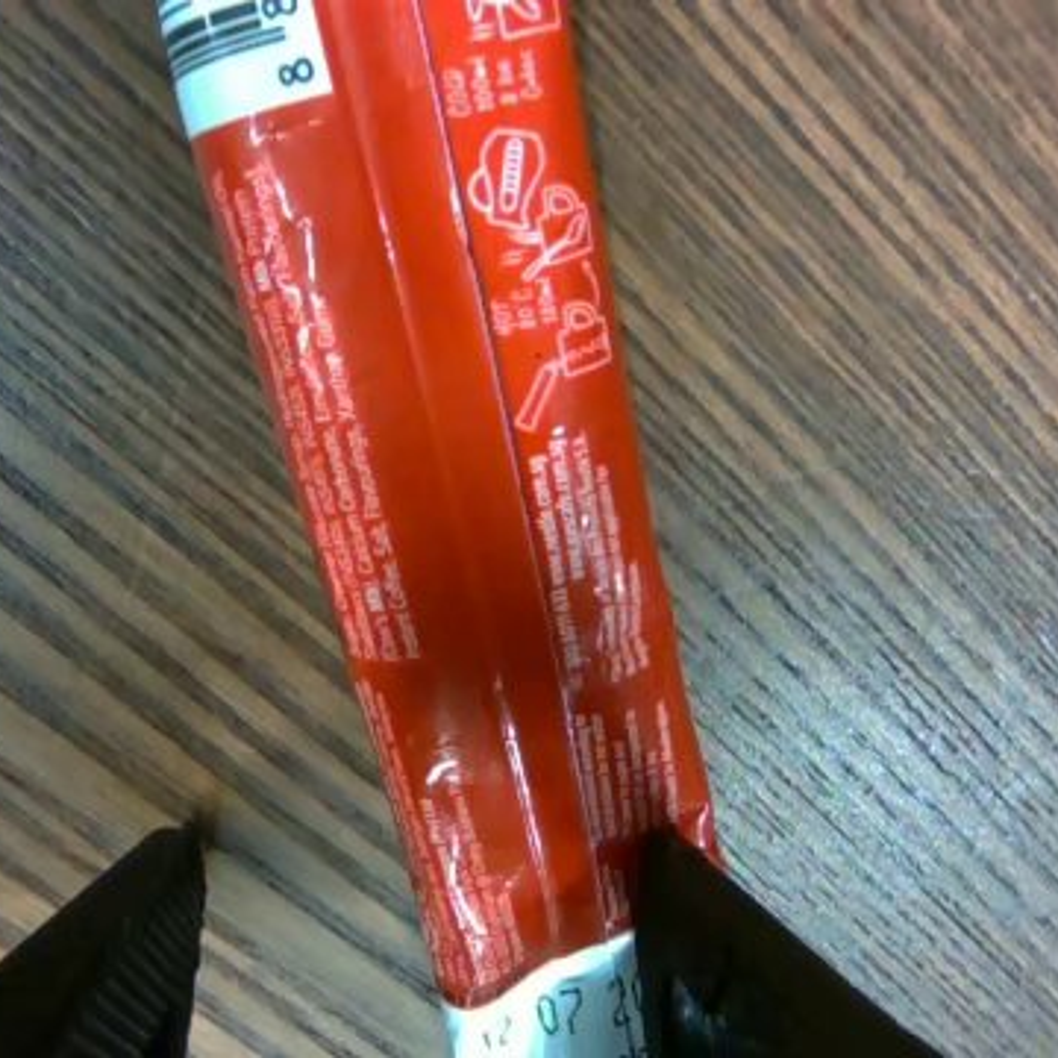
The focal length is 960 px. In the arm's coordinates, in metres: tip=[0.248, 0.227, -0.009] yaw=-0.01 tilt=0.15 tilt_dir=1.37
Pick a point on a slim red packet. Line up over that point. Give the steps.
Slim red packet: pixel (383, 113)
Going straight down, the gripper lands at: (415, 876)
Gap right in the picture ~ -0.003 m
Gap up in the picture ~ 0.069 m
Picture right, in the arm's axes = (cos(yaw), sin(yaw)) = (cos(-0.01), sin(-0.01)) = (1.000, -0.010)
Picture up, in the arm's axes = (-sin(yaw), cos(yaw)) = (0.010, 1.000)
Move = gap right * picture right + gap up * picture up = -0.003 * (1.000, -0.010) + 0.069 * (0.010, 1.000) = (-0.002, 0.069) m
Target = tip + move = (0.248, 0.227) + (-0.002, 0.069) = (0.246, 0.296) m
Length of the move = sqrt((-0.002)**2 + 0.069**2) = 0.069 m
Lined up before moving (within 0.02 m)? 0.069 >= 0.02, so no
